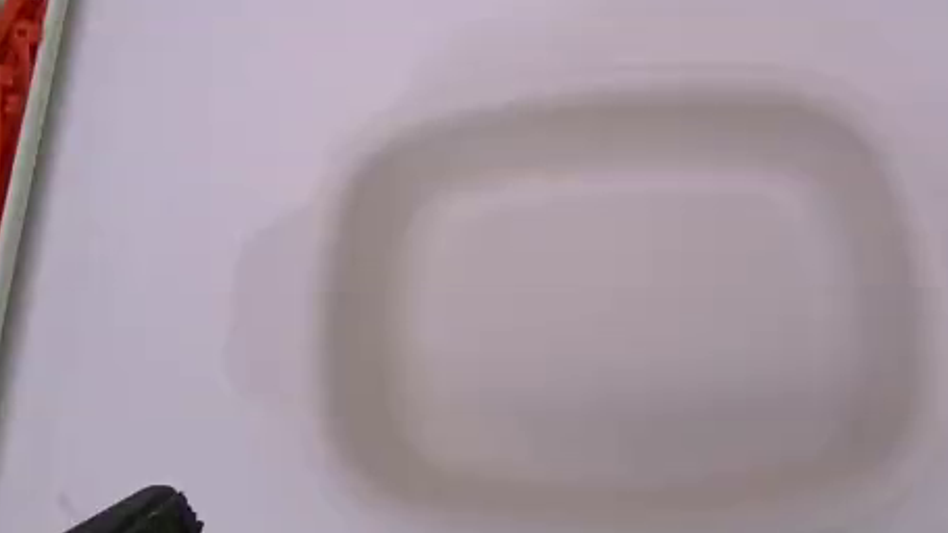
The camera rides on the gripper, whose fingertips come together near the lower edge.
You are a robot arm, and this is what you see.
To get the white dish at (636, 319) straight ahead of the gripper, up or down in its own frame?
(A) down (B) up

(A) down

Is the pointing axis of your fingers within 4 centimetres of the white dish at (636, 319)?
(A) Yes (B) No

(B) No

